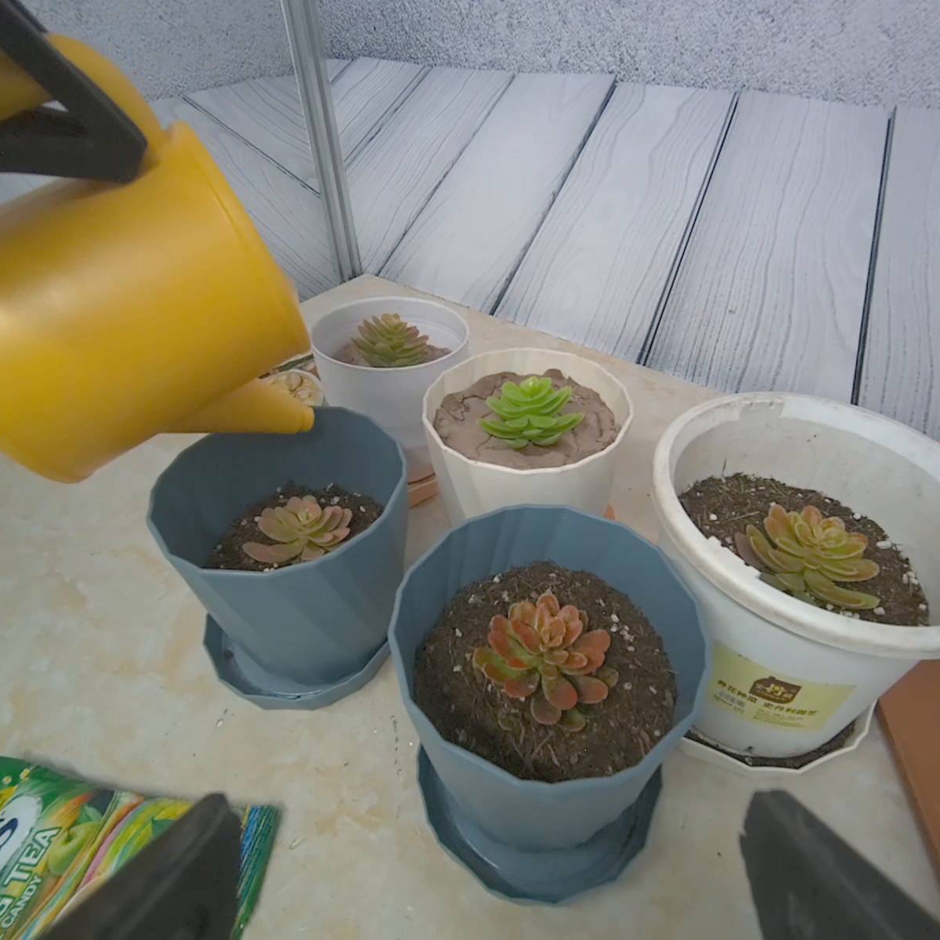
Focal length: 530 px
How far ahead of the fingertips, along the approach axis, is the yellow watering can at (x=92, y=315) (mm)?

130mm.

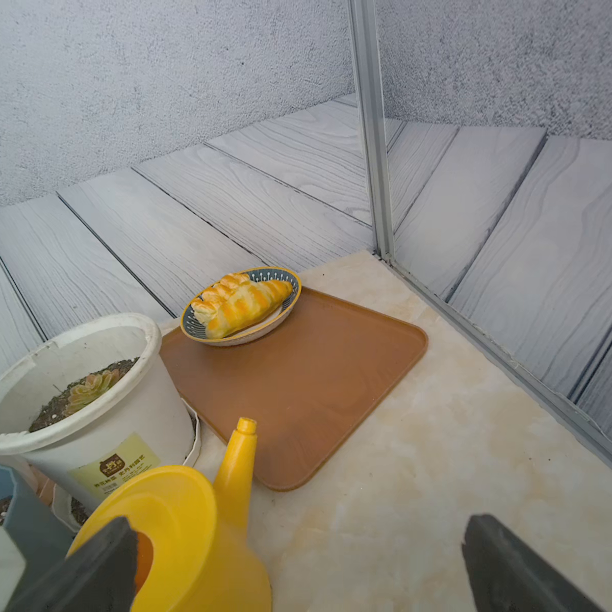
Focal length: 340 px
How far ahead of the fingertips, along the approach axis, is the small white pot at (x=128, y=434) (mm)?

167mm.

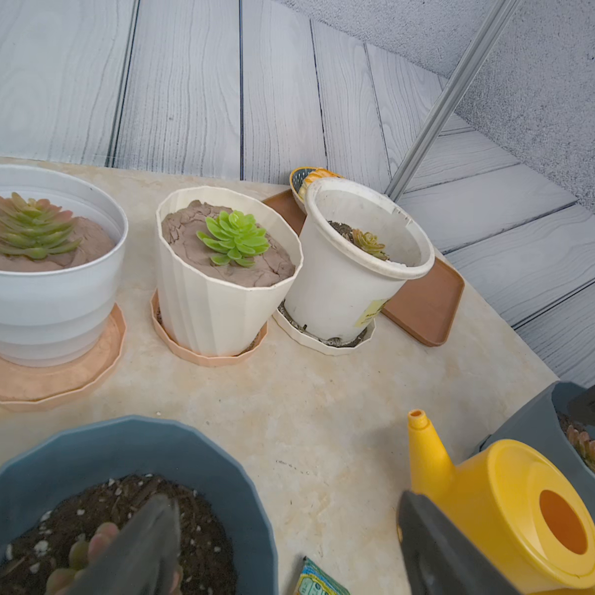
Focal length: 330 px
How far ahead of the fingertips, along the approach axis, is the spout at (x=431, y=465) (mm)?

132mm.

